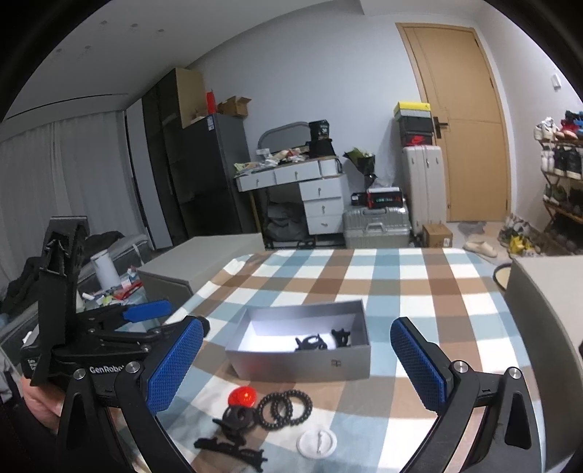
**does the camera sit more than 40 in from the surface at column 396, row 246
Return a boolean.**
true

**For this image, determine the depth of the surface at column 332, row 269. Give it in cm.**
roughly 56 cm

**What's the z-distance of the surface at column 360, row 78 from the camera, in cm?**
roughly 158 cm

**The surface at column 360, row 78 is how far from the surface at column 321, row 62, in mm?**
roughly 434 mm

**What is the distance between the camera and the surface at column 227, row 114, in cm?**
roughly 201 cm

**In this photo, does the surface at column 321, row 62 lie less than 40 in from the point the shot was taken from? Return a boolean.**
false

